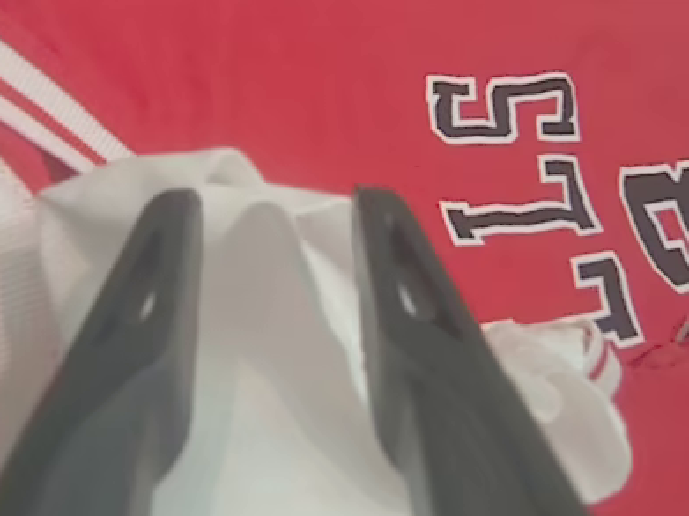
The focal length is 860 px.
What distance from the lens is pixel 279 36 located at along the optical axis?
0.202 meters

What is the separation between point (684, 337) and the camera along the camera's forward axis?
9.98 inches

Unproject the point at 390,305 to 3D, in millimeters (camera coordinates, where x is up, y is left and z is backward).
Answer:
(-4, -4, -84)

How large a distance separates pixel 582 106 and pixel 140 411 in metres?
0.225

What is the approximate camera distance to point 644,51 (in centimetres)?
31.3

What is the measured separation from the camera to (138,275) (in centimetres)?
8.8

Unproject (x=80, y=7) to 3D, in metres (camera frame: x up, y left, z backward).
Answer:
(0.051, 0.054, -0.167)

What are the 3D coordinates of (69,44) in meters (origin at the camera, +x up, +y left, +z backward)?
(0.042, 0.054, -0.162)

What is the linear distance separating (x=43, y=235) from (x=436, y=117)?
0.118 m

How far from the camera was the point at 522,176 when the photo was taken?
0.239m

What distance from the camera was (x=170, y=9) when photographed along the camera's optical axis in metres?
0.183

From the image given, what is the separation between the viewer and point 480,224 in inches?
8.67

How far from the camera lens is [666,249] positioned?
270mm

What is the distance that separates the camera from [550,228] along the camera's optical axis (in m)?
0.237
